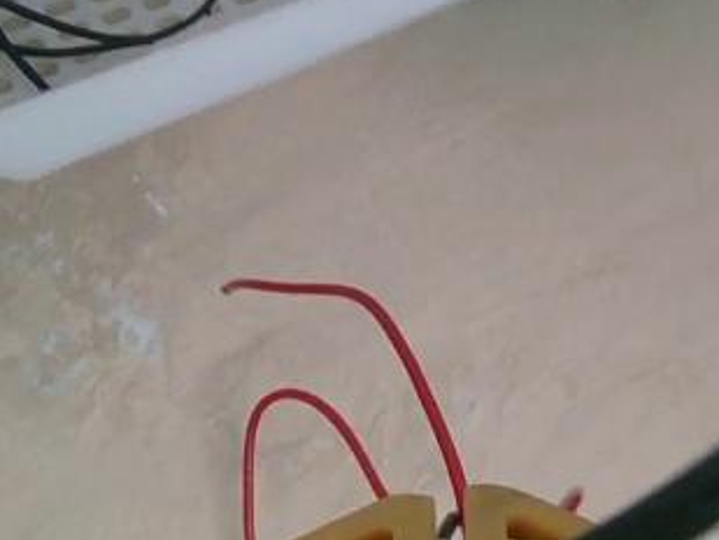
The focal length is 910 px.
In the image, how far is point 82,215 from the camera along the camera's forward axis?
1.010 ft

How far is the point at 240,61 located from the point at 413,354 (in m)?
0.145

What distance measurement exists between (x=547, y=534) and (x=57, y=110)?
0.161 m

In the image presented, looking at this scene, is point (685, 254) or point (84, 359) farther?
point (685, 254)

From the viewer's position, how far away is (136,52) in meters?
0.320

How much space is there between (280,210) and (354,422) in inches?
3.12

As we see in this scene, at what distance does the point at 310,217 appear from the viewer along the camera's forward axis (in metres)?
0.332

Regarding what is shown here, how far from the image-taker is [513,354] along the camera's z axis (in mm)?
344

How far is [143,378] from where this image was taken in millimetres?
301

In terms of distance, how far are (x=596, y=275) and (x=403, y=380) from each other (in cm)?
9.6

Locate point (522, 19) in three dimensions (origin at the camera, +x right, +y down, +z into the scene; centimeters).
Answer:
(7.1, -10.9, 38.6)

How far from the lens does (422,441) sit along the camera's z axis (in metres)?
0.324

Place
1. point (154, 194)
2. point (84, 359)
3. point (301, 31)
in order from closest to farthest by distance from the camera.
point (301, 31) < point (84, 359) < point (154, 194)

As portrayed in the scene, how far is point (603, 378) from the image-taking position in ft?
1.161

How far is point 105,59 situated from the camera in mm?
316

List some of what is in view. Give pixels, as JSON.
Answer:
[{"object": "red cable", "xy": [403, 352]}]

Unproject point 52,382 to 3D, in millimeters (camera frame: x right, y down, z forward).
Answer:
(-94, 34, 292)

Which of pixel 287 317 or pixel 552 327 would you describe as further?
pixel 552 327
